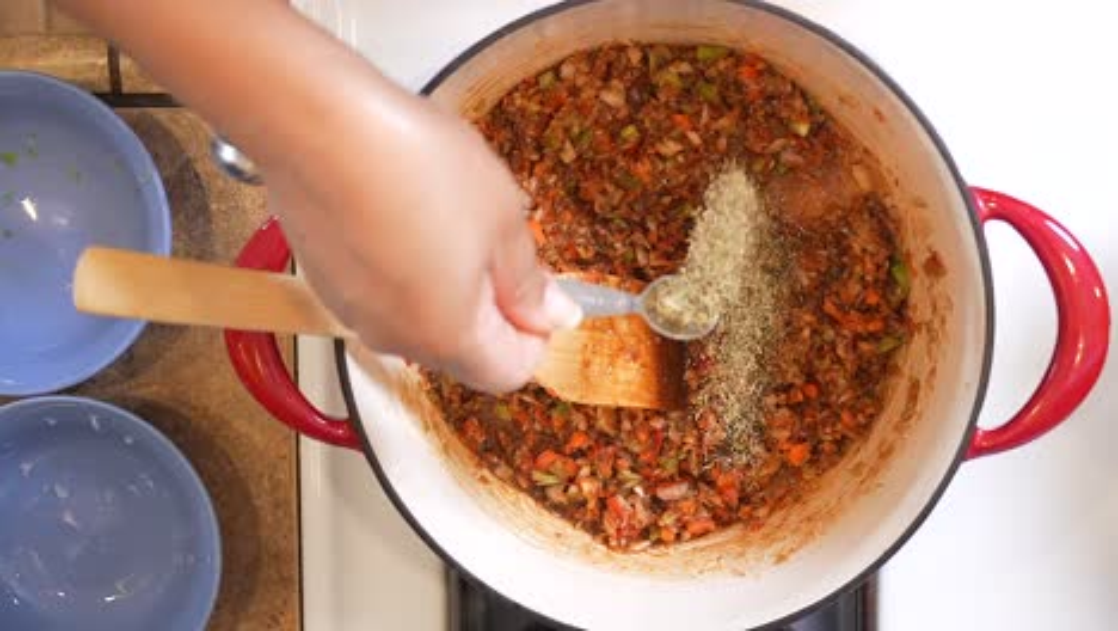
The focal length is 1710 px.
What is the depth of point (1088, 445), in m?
0.863
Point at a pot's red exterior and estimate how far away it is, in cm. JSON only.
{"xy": [1021, 431], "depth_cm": 76.4}
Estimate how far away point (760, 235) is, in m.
0.855
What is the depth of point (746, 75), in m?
0.849
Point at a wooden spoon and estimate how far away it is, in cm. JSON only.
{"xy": [299, 311], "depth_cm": 68.5}
